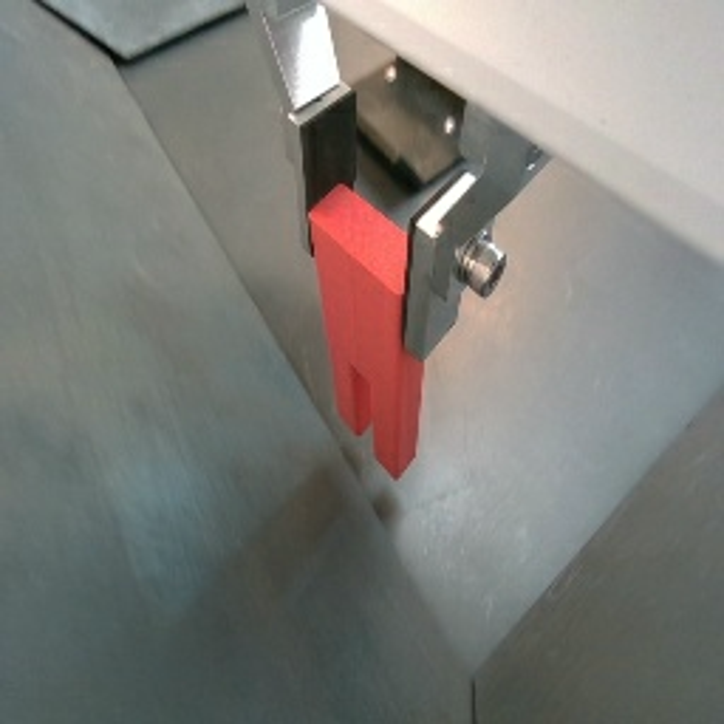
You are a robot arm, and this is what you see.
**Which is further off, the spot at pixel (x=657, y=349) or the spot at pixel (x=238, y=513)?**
spot at pixel (x=657, y=349)

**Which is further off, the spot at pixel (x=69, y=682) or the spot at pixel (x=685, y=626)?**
spot at pixel (x=685, y=626)

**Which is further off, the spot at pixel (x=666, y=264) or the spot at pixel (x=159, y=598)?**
spot at pixel (x=666, y=264)

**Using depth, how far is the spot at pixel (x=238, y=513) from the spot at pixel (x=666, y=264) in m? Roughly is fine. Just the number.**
0.30

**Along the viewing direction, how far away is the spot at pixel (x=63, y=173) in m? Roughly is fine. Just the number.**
0.25

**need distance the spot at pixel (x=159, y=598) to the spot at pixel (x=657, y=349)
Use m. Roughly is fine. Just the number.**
0.28

